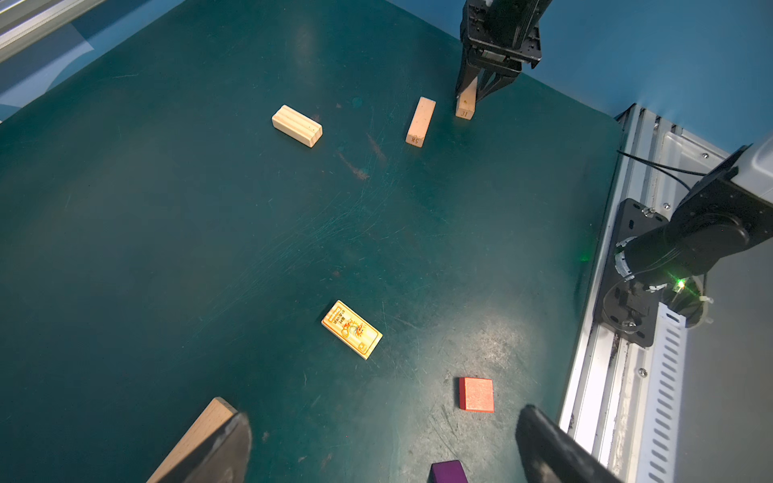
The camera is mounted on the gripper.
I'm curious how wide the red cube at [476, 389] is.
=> That'd be about 35 mm.
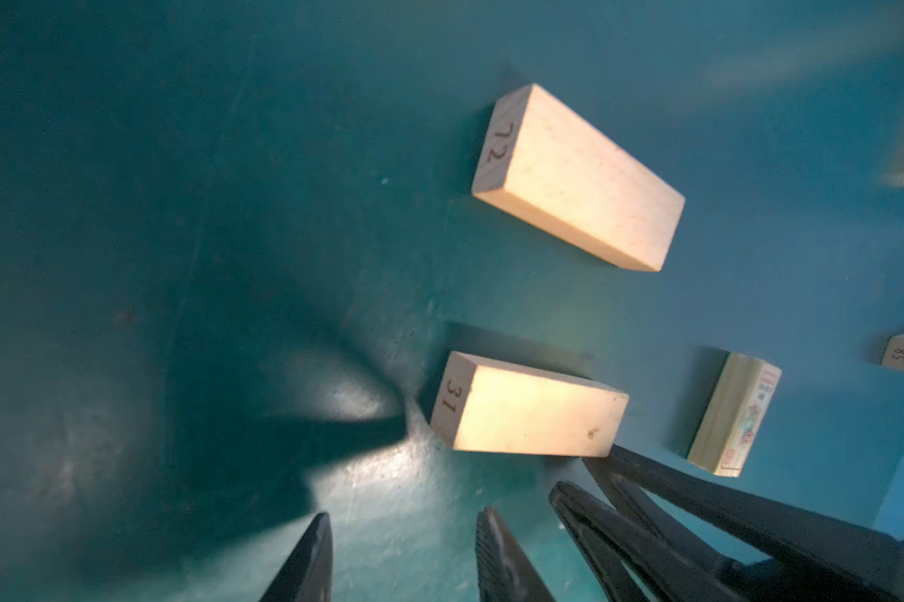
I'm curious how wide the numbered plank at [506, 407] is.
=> That'd be about 26 mm.
